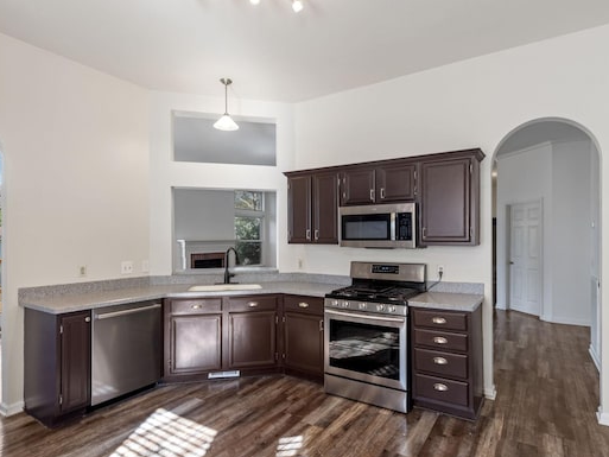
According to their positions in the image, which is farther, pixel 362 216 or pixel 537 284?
pixel 537 284

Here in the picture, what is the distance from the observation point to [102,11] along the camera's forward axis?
2.63 m

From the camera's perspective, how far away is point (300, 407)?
2996 millimetres

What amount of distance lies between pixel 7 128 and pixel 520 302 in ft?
25.2

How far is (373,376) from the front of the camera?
302 centimetres

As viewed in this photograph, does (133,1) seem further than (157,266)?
No

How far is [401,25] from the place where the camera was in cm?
278

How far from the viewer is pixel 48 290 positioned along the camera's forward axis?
125 inches

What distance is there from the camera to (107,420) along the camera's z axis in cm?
282

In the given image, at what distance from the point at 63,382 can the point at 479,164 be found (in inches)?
150

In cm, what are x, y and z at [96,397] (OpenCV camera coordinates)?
(-170, 138, 293)

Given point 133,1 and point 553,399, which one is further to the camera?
point 553,399

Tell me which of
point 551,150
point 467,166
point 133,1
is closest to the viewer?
point 133,1

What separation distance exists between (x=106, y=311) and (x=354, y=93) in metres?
3.28

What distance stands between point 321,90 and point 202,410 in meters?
3.41

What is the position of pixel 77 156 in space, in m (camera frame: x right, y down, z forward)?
(-2.15, -0.68, 3.42)

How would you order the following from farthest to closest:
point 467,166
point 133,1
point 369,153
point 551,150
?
point 551,150 → point 369,153 → point 467,166 → point 133,1

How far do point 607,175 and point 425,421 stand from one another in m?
2.37

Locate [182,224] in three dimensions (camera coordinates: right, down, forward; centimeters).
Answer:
(-210, -6, 616)

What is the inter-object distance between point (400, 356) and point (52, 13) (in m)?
3.74

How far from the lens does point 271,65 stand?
343 cm

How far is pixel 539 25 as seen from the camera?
2755mm

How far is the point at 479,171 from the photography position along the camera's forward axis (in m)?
3.06
